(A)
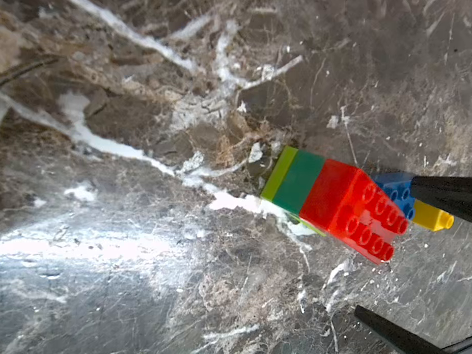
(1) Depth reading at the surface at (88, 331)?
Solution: 15.2 cm.
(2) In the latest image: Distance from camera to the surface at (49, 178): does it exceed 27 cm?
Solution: No.
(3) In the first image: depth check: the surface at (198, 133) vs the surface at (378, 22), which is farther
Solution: The surface at (378, 22).
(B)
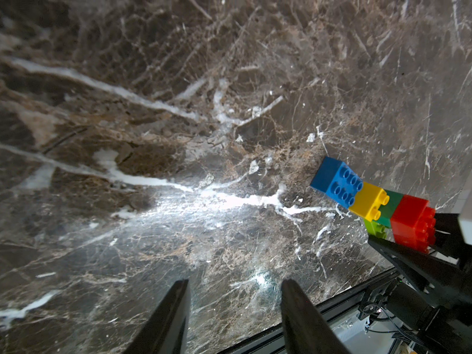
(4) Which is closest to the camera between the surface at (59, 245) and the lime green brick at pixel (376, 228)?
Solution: The surface at (59, 245).
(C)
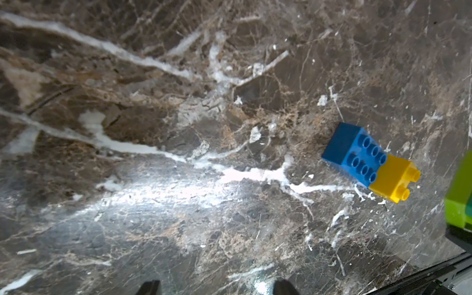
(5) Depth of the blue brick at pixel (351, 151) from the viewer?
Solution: 19.6 cm.
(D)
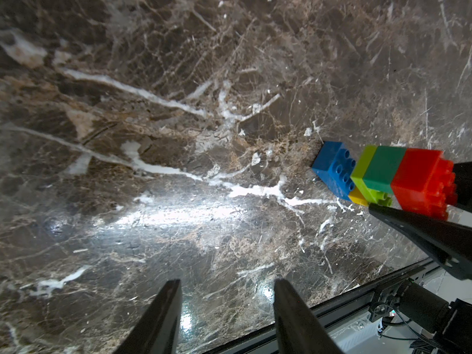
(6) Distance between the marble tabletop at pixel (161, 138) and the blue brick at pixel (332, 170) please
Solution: 16.3 cm.
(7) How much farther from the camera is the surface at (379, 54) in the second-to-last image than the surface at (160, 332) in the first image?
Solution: 3.1 cm.
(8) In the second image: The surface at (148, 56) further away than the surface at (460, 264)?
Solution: No.
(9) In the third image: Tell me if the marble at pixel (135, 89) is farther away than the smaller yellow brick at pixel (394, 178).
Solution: No.
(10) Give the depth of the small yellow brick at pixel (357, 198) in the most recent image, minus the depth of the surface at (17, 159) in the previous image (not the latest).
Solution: 10.5 cm.
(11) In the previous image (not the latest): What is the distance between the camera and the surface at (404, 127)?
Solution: 26.3 cm.
